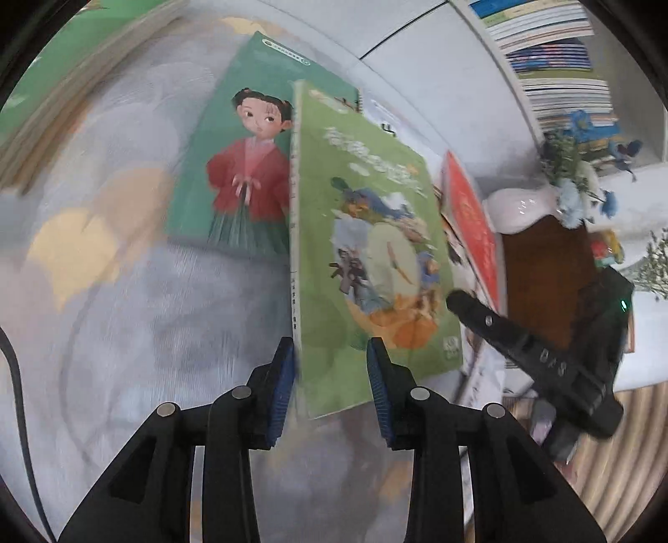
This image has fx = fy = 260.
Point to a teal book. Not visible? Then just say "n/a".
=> <242, 167>
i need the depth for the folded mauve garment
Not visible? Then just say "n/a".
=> n/a
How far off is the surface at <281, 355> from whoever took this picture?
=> Approximately 10.0 centimetres
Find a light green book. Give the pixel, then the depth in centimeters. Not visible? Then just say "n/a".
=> <368, 234>, 15.9 centimetres
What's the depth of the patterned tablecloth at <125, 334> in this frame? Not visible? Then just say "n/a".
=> Approximately 8.1 centimetres
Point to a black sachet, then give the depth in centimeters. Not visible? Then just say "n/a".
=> n/a
